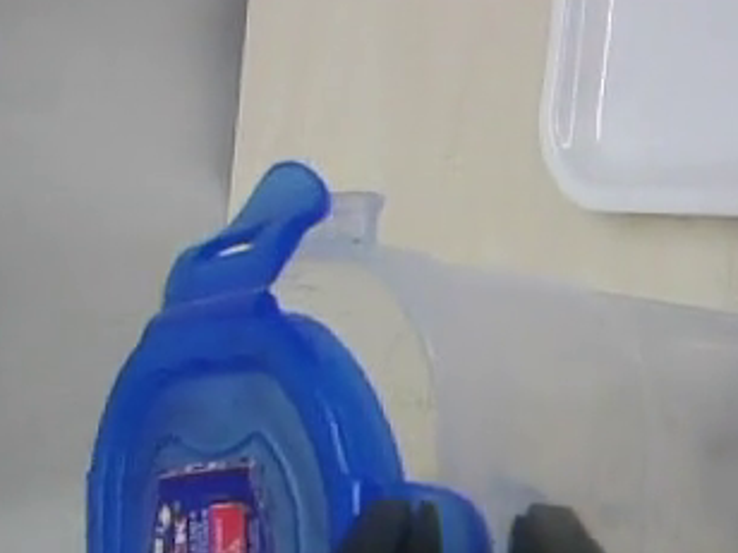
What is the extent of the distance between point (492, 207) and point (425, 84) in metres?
0.063

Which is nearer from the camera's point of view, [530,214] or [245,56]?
[530,214]

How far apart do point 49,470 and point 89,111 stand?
0.155 metres

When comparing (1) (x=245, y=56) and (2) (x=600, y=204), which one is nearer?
(2) (x=600, y=204)

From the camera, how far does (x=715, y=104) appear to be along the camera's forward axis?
0.320 meters

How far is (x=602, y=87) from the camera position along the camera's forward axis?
13.98 inches

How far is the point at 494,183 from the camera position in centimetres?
39.7

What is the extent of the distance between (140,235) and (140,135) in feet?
0.145

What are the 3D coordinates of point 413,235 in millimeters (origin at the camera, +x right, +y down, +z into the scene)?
(16, -15, 434)

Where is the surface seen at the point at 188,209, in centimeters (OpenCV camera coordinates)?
(-8.2, -3.0, 54.9)

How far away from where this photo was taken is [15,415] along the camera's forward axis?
51.3cm

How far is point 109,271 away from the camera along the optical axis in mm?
531

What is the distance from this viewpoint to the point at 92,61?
0.522m

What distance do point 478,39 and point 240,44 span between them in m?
0.179

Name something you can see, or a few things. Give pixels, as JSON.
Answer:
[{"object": "blue lid", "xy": [219, 460]}]

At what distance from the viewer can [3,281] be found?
0.507 meters

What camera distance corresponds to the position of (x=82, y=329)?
1.727ft
